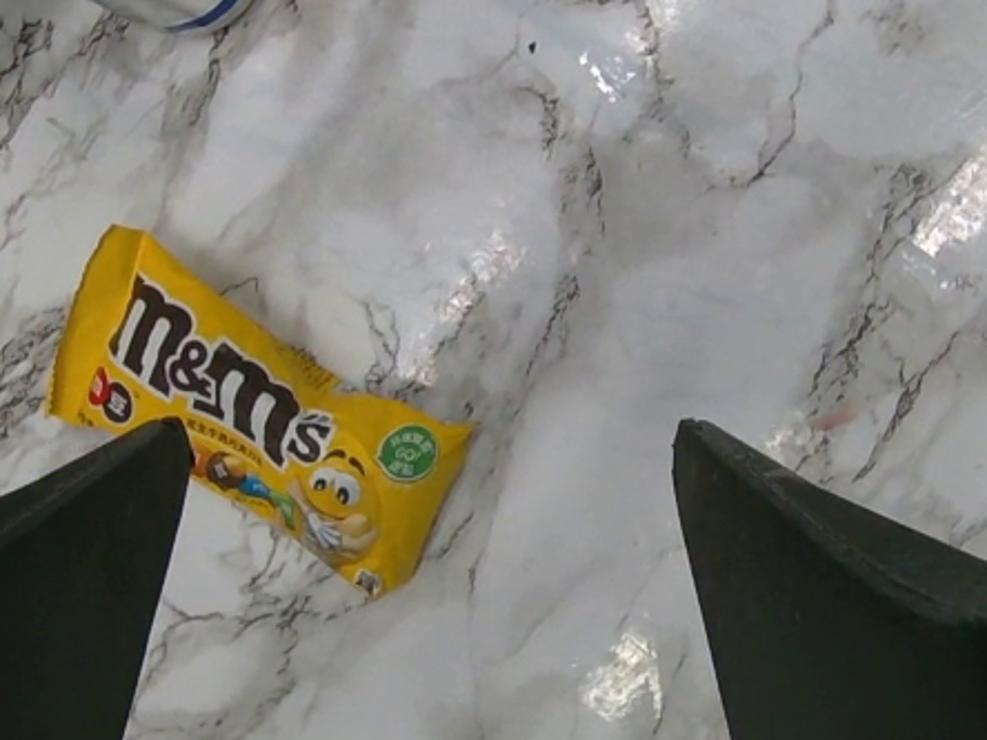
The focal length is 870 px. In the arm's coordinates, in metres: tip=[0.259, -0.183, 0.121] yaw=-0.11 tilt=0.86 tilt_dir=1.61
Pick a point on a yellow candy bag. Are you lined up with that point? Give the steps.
Yellow candy bag: at (347, 470)
Where the gripper would land if it went straight down: (508, 383)
Gap right in the picture ≈ -0.039 m
Gap up in the picture ≈ -0.019 m
Picture right, in the arm's axes = (cos(yaw), sin(yaw)) = (cos(-0.11), sin(-0.11)) = (0.994, -0.110)
Picture up, in the arm's axes = (-sin(yaw), cos(yaw)) = (0.110, 0.994)
Move = gap right · picture right + gap up · picture up = -0.039 · (0.994, -0.110) + (-0.019) · (0.110, 0.994) = (-0.041, -0.015) m
New position = tip + move = (0.259, -0.183) + (-0.041, -0.015) = (0.218, -0.198) m
Length of the move = √((-0.041)² + (-0.015)²) = 0.044 m
Lined up (within 0.02 m)? 0.044 ≥ 0.02, so no
